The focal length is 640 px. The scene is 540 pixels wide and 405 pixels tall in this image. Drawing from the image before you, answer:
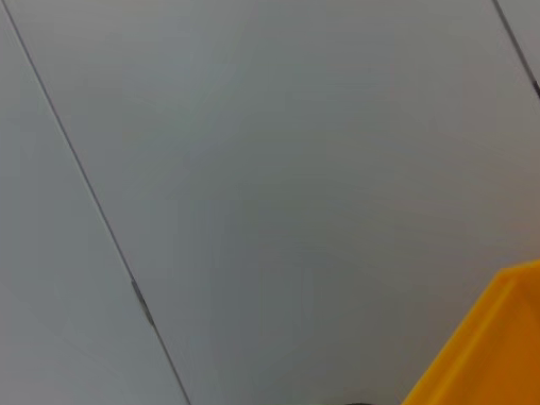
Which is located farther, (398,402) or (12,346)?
(12,346)

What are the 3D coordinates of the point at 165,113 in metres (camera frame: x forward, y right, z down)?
(0.549, -0.090, -0.077)

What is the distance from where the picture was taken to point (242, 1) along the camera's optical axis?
48.4 cm

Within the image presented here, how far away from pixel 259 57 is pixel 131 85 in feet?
0.45

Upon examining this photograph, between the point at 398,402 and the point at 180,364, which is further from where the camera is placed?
the point at 180,364

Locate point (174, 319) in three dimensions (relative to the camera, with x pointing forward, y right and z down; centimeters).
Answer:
(60.7, -8.9, 11.0)

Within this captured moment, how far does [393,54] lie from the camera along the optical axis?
17.17 inches

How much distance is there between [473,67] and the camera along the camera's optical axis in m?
0.41

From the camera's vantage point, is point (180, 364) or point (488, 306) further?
point (180, 364)

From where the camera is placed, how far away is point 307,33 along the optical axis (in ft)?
1.52

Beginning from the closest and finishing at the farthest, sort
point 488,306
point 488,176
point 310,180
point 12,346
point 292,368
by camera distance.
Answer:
point 488,306, point 488,176, point 310,180, point 292,368, point 12,346

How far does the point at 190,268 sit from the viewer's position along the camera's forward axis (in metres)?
0.58

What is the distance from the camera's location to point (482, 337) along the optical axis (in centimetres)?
33.4

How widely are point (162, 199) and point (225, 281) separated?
93 mm

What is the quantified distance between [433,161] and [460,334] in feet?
0.47

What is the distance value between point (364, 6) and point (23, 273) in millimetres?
483

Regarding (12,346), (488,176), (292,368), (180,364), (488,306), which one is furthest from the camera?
(12,346)

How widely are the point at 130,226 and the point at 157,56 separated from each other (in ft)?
0.54

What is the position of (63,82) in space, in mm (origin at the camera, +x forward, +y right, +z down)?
(605, -194, -113)

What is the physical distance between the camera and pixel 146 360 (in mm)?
643

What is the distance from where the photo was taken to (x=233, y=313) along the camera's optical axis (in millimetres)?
568

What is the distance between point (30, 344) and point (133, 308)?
185 mm

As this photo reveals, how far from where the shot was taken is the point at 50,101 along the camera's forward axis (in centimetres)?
62.1
